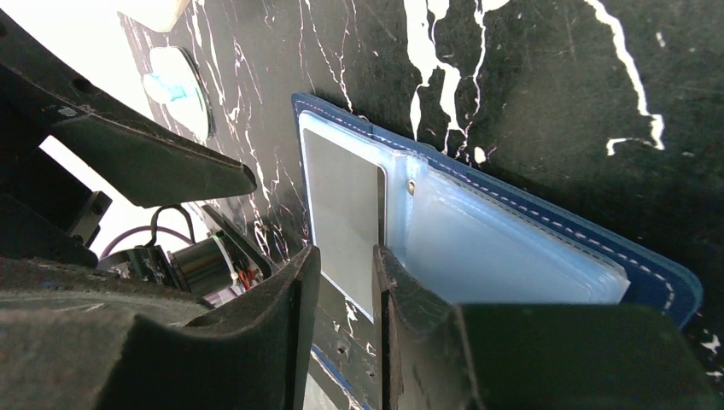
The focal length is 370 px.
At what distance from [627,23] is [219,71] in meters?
0.246

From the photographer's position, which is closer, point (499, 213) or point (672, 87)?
point (672, 87)

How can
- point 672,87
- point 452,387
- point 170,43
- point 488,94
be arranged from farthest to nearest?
point 170,43, point 488,94, point 672,87, point 452,387

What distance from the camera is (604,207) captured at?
8.4cm

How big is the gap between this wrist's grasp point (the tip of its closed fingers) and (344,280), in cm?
4.6

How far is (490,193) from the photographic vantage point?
0.102 meters

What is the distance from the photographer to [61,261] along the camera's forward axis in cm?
16.0

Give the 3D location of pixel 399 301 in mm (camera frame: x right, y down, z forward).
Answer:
(9, 21, 85)

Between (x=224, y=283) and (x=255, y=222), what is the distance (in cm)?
12.8

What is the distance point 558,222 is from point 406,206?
0.175 ft

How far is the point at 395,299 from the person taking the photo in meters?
0.087

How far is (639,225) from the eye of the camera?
0.263 feet

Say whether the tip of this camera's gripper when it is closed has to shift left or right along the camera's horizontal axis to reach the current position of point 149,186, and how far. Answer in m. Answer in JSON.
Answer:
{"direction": "left", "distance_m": 0.096}

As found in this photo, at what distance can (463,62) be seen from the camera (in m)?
0.100

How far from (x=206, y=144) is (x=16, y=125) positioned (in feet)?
0.707

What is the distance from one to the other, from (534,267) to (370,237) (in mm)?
73

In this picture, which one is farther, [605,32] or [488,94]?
[488,94]

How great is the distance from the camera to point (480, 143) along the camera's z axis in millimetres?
105

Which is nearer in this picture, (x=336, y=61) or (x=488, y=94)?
(x=488, y=94)

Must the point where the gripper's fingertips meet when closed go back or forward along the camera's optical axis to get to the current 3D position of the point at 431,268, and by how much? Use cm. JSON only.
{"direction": "back", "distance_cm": 2.1}

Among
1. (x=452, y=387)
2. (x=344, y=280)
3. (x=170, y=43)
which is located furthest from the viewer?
(x=170, y=43)

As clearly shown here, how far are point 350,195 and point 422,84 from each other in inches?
2.23

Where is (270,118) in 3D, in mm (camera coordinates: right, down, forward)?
(-54, -53, 216)

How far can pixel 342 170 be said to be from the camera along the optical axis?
15.2 centimetres

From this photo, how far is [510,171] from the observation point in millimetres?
101

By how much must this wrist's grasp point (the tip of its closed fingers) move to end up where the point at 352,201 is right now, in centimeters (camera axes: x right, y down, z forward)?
(0.3, -2.1, 0.6)

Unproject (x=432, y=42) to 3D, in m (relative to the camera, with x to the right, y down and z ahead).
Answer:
(0.020, -0.048, 0.106)
